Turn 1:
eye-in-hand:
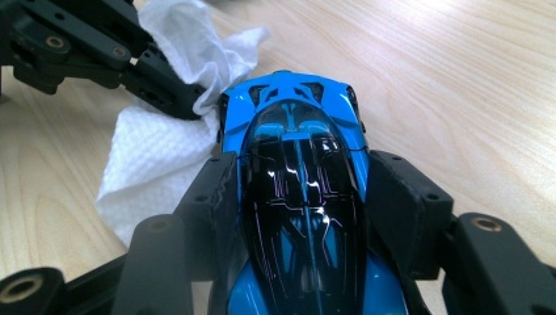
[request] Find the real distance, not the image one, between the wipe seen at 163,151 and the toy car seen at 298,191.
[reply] 6.4 cm
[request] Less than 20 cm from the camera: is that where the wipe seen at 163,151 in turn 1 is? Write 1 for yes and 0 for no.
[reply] 1
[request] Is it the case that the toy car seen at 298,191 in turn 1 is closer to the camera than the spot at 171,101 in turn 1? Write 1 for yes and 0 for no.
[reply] 1
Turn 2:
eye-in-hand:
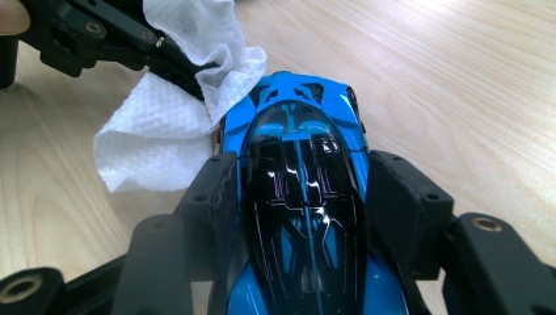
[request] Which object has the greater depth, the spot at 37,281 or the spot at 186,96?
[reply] the spot at 186,96
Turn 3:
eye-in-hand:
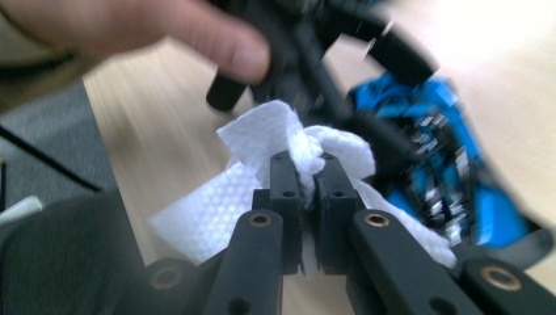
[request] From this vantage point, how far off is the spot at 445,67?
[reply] 23.2 cm
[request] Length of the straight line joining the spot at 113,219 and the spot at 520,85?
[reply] 40.4 cm
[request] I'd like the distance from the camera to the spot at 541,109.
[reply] 19.2 cm
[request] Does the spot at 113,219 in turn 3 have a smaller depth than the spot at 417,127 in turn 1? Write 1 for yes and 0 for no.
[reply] 0
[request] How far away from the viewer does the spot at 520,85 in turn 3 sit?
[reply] 20.8 cm
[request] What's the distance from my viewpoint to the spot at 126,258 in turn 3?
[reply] 29.4 cm
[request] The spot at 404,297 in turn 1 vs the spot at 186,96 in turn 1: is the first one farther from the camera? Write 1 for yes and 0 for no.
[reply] 0
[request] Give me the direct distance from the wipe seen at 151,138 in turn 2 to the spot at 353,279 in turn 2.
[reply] 10.3 cm
